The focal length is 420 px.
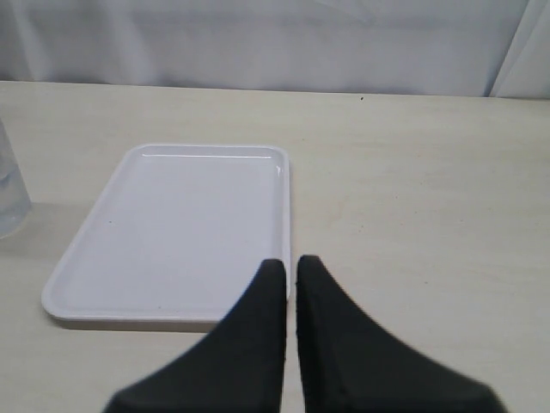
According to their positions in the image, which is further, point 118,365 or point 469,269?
point 469,269

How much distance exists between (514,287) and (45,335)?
386 millimetres

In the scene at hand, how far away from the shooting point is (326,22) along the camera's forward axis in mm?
666

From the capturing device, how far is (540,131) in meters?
0.628

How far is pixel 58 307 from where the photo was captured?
34.0 centimetres

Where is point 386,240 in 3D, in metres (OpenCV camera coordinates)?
(0.111, 0.052, 0.419)

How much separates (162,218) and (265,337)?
0.378 m

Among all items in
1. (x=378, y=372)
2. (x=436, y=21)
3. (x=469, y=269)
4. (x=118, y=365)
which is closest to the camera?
(x=378, y=372)

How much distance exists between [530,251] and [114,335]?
1.255 feet

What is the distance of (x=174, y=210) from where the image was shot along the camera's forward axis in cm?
44.7

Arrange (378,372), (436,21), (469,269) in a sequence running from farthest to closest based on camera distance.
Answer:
1. (436,21)
2. (469,269)
3. (378,372)

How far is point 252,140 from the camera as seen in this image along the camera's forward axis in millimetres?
583

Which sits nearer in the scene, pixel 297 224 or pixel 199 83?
pixel 297 224

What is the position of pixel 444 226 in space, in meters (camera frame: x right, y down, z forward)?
(0.176, 0.040, 0.440)

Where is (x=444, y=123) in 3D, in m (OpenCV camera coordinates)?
(0.257, -0.097, 0.643)

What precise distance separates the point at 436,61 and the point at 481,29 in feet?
0.248

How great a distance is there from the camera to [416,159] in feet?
1.805

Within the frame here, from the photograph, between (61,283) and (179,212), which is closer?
(61,283)

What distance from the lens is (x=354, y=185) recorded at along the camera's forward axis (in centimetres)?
49.8

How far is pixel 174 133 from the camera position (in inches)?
23.36

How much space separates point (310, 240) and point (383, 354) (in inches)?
13.78

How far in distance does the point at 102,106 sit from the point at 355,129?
1.272 feet

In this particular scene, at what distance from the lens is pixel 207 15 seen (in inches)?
26.44
